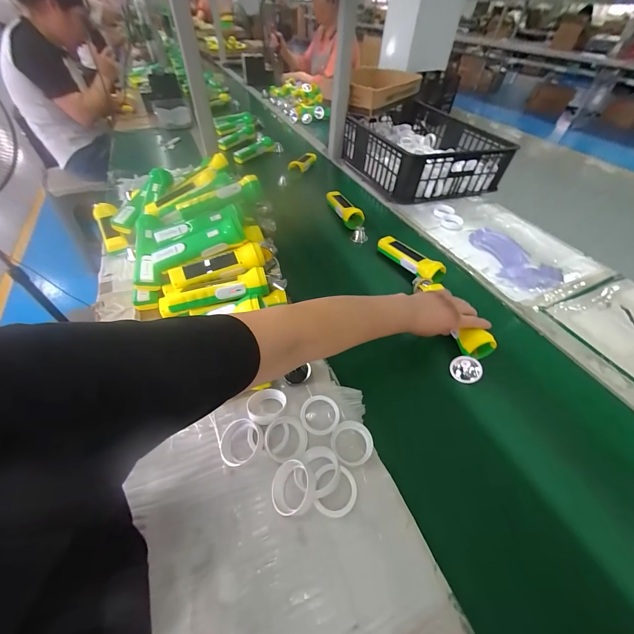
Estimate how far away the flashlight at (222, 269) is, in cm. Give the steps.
Edge pixels: (170, 284), (264, 251)
Actual size ≈ 17.5 cm
Size in the image = √((264 − 170)² + (284 − 251)²) = 100 px
Focal length ≈ 280 px
Distance from the camera = focal length × actual size / size in the image = 280 × 17.5 / 100 = 49.0 cm
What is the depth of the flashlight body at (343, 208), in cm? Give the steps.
Edge pixels: (332, 191), (359, 226)
Actual size ≈ 12.1 cm
Size in the image = √((359 − 332)² + (226 − 191)²) = 44 px
Distance from the camera = focal length × actual size / size in the image = 280 × 12.1 / 44 = 77.0 cm
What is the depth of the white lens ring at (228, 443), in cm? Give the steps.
Edge pixels: (240, 418), (240, 466)
Actual size ≈ 6.1 cm
Size in the image = 466 − 418 = 48 px
Distance from the camera = focal length × actual size / size in the image = 280 × 6.1 / 48 = 35.6 cm
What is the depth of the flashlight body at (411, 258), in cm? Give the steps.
Edge pixels: (377, 242), (442, 276)
Actual size ≈ 16.3 cm
Size in the image = √((442 − 377)² + (276 − 242)²) = 73 px
Distance from the camera = focal length × actual size / size in the image = 280 × 16.3 / 73 = 62.5 cm
